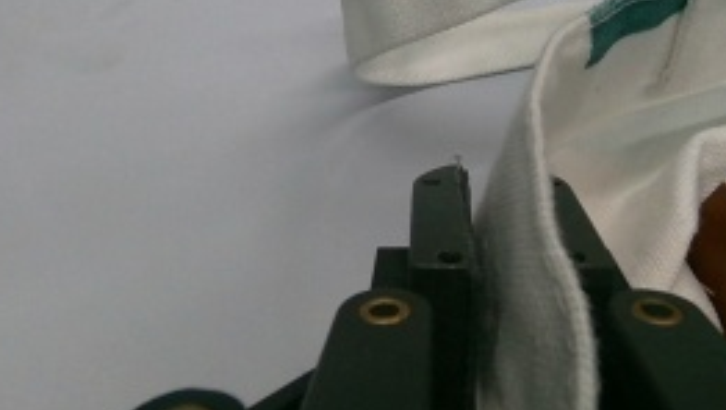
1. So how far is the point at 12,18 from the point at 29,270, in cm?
9.3
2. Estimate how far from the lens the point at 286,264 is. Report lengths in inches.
6.1
